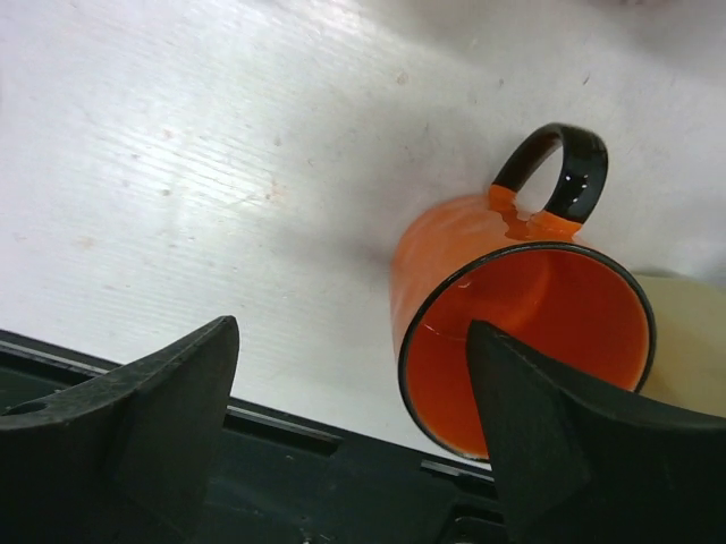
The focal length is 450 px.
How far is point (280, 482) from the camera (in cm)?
28.5
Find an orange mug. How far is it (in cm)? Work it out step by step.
Pixel: (482, 260)
Edge pixels: (393, 327), (616, 264)
Span in pixels = sqrt((616 - 393)**2 + (327 - 264)**2) = 232 px
Actual span ~ 7.5 cm
Depth = focal length * actual span / span in pixels = 450 * 7.5 / 232 = 14.5 cm
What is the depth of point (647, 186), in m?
0.21
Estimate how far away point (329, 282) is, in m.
0.23
